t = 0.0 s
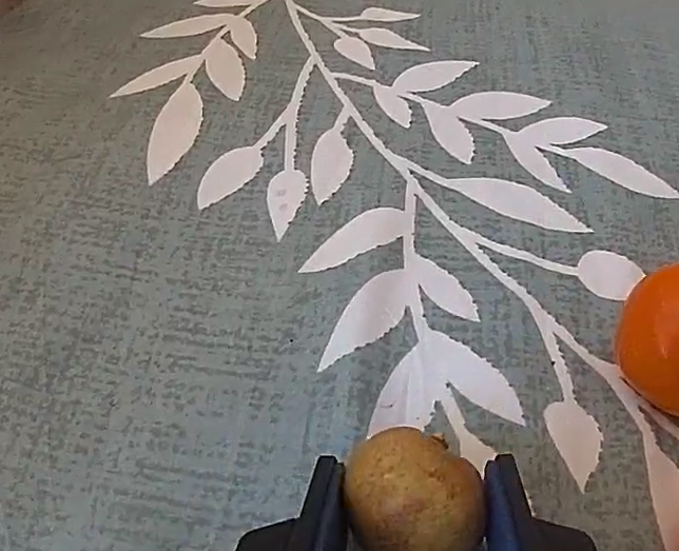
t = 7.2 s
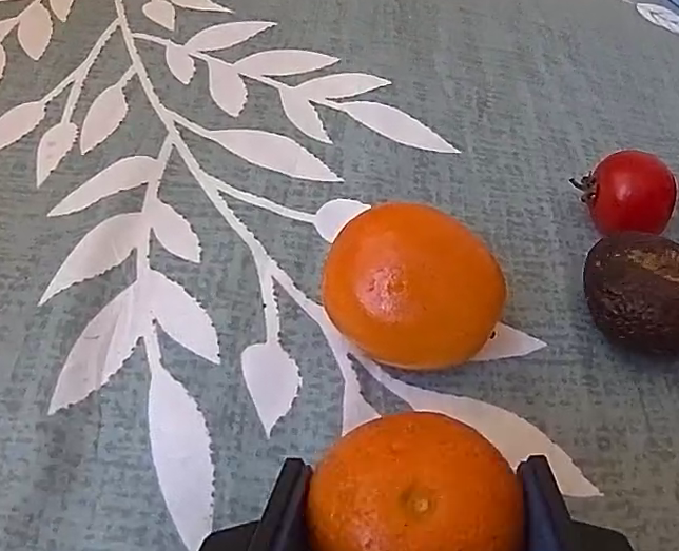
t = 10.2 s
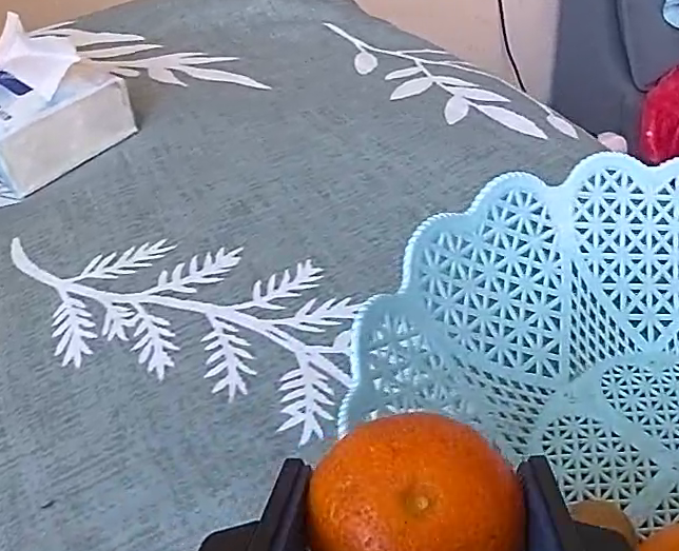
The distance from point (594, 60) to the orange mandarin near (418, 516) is 159 centimetres.
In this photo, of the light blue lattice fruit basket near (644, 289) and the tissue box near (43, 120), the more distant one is the tissue box.
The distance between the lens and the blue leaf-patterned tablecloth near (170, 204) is 33 centimetres.
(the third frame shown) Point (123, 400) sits 24 centimetres from the camera.
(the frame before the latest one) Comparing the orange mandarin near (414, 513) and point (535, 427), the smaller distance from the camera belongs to the orange mandarin near (414, 513).
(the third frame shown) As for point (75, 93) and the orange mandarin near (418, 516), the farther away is point (75, 93).
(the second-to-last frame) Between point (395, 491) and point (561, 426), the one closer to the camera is point (395, 491).
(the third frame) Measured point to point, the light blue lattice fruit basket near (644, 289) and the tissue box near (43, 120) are 33 centimetres apart.
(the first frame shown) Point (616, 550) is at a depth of 12 centimetres.
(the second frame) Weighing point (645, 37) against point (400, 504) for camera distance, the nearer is point (400, 504).
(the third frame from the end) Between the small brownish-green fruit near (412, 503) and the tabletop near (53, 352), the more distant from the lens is the tabletop.
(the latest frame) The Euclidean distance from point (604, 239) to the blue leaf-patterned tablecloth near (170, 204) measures 22 centimetres.
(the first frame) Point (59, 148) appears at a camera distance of 21 centimetres.
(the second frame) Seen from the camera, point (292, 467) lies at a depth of 11 centimetres.
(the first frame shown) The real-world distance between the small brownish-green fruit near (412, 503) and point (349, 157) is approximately 13 centimetres.
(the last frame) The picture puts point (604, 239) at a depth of 24 centimetres.
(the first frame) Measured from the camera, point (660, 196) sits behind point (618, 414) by 5 centimetres.
